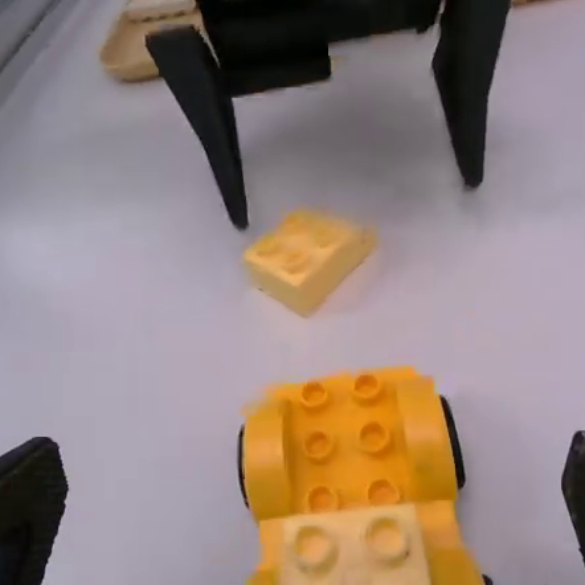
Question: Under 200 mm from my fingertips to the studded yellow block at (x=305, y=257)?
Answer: yes

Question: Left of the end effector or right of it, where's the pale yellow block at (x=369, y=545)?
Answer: right

